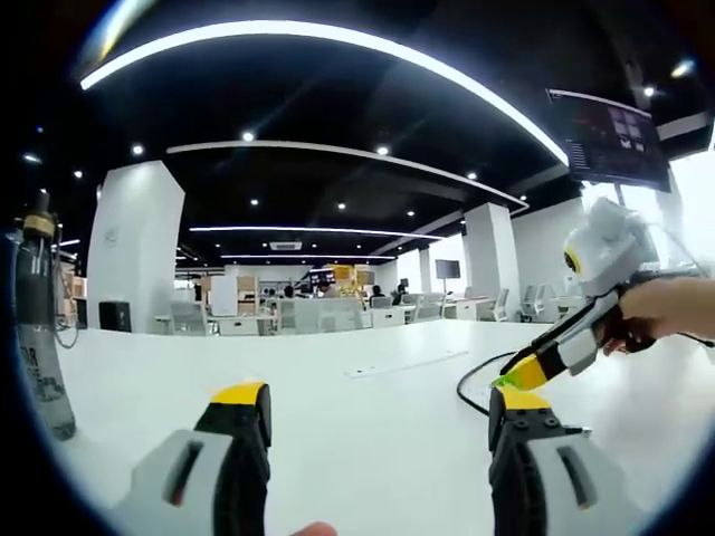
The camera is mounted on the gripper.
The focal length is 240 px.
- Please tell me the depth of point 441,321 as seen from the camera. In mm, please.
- About 1192 millimeters.
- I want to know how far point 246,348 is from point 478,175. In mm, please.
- About 4060 millimeters.
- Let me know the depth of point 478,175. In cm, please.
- About 348.7 centimeters.
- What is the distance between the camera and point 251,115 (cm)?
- About 194.1 centimeters.
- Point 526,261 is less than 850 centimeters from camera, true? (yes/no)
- Yes.
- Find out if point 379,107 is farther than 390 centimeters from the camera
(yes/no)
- No.
